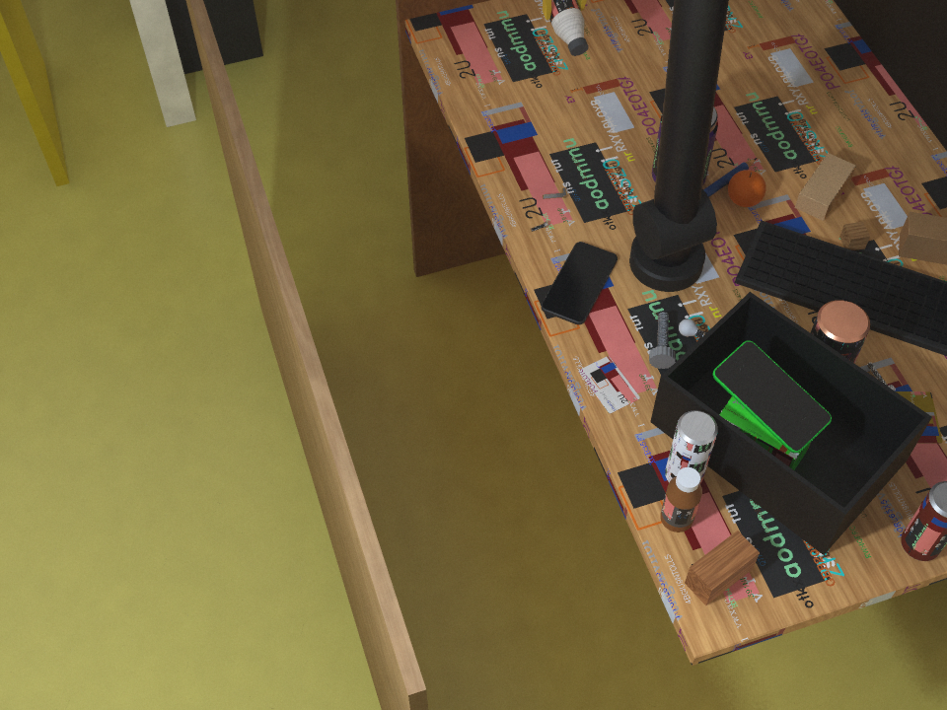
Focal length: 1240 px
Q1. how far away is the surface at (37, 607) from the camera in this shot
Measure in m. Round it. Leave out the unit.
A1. 2.4

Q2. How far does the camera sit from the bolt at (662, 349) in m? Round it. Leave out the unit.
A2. 1.8

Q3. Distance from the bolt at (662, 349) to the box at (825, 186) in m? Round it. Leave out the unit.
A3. 0.4

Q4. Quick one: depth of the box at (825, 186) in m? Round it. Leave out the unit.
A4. 2.0

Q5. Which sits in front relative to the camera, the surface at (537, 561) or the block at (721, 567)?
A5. block at (721, 567)

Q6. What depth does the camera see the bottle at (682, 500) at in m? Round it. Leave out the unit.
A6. 1.6

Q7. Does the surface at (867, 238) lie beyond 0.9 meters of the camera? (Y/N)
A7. Y

